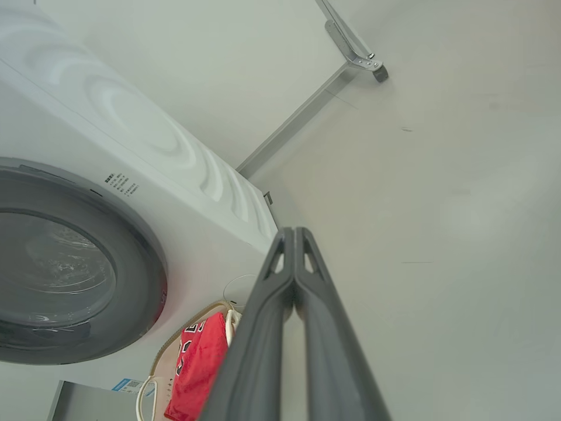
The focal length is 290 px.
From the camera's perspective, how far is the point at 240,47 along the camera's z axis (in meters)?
0.981

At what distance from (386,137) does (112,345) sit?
81.5cm

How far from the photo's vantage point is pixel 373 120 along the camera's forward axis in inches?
32.45

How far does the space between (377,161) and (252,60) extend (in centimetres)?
58.5

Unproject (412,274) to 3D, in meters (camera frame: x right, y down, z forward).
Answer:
(0.229, 0.111, 0.491)

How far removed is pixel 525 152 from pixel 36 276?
0.950 metres

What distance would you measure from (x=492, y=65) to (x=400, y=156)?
0.852ft

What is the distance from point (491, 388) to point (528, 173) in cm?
32.2

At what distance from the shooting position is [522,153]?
0.464 metres

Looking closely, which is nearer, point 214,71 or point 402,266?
point 402,266

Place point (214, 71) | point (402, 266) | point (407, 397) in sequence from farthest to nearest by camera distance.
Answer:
point (214, 71) > point (402, 266) > point (407, 397)

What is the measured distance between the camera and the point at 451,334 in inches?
15.61

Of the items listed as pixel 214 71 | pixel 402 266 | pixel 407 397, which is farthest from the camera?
pixel 214 71

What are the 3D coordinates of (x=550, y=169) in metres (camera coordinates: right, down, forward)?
(0.403, -0.061, 0.420)

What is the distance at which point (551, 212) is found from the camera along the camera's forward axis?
0.388 meters

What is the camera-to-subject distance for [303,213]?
818mm

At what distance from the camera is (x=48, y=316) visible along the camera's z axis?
1.964 ft

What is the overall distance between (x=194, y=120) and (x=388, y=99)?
2.171 feet

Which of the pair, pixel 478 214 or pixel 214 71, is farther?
pixel 214 71

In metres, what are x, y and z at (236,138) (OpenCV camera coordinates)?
(-0.169, -0.276, 1.134)

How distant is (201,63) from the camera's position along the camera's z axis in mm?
984

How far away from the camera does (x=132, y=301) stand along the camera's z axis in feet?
1.882
